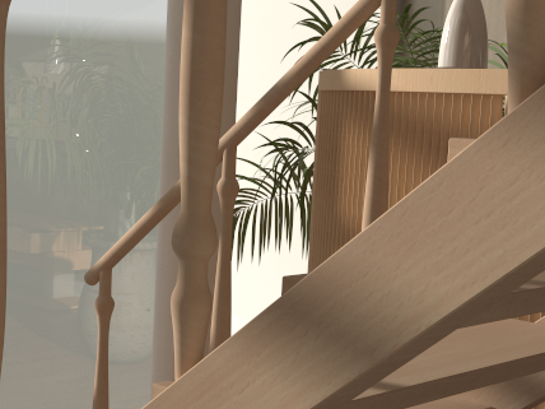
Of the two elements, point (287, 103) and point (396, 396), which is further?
point (287, 103)

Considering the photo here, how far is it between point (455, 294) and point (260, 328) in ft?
0.83

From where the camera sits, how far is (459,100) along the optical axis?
236 centimetres

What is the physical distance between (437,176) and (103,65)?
406 cm

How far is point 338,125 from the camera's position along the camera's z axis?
275 cm

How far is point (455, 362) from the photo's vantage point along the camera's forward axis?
5.50ft

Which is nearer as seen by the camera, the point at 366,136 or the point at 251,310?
the point at 366,136

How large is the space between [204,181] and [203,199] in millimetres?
21

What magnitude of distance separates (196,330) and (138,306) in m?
4.01

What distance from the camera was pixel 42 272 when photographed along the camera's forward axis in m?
4.84

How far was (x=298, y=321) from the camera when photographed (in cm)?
119

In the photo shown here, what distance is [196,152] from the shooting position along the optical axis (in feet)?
4.27

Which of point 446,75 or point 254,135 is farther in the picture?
point 254,135

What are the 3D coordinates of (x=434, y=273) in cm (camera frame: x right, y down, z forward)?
(15, 6, 107)

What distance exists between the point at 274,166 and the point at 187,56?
313 cm

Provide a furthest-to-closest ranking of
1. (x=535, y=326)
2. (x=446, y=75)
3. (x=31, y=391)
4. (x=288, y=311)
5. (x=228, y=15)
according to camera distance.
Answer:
(x=31, y=391) → (x=228, y=15) → (x=446, y=75) → (x=535, y=326) → (x=288, y=311)

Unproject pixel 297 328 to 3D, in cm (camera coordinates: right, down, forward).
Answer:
(3, 13, 119)

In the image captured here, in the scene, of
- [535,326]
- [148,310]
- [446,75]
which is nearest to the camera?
[535,326]

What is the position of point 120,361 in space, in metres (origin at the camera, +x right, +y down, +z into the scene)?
(-0.71, 0.73, 5.23)

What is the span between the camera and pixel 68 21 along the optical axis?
4.82m

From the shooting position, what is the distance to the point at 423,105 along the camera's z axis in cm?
244

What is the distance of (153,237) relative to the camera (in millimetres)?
5312

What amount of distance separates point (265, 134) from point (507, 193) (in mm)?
4825
